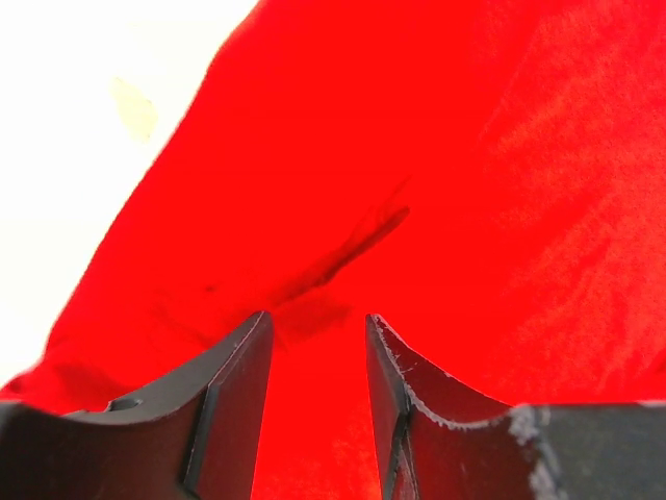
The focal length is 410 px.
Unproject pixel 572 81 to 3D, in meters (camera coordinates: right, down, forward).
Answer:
(0.104, -0.077, 0.180)

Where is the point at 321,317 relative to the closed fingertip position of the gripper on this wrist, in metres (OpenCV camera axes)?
(0.000, 0.005, 0.039)

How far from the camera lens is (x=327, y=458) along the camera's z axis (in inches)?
8.56

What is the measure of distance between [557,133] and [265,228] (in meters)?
0.139

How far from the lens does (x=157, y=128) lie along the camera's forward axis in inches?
5.88

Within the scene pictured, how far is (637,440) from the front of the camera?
1.25 inches

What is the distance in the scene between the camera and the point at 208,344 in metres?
0.178

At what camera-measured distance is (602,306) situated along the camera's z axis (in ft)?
0.756

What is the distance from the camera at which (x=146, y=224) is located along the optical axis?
15.4 centimetres

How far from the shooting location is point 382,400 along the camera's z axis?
0.317 ft

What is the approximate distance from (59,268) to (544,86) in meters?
0.215

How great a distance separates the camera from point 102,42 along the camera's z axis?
0.137m

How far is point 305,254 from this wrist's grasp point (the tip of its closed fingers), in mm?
35

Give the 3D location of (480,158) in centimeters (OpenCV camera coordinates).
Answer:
(6.3, -4.2, 18.0)

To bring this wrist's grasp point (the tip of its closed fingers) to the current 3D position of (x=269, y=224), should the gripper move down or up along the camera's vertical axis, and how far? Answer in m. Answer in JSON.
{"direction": "up", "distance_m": 0.036}

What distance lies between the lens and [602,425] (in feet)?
0.106

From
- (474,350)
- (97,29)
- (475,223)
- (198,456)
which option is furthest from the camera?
(474,350)

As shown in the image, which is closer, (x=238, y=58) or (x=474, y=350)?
(x=238, y=58)

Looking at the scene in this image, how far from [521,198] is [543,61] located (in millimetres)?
59

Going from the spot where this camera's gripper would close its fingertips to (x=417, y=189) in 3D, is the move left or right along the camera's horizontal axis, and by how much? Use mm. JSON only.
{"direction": "right", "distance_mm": 43}

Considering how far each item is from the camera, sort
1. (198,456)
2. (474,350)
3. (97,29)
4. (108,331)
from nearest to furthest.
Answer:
(198,456)
(97,29)
(108,331)
(474,350)

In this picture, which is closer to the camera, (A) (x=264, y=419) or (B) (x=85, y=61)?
(B) (x=85, y=61)

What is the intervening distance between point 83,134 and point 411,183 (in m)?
0.128

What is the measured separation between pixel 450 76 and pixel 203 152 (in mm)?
102

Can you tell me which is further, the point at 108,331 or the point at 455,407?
the point at 108,331

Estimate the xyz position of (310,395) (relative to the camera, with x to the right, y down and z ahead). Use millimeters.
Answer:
(-14, 70, 201)

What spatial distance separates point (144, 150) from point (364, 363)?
137 mm
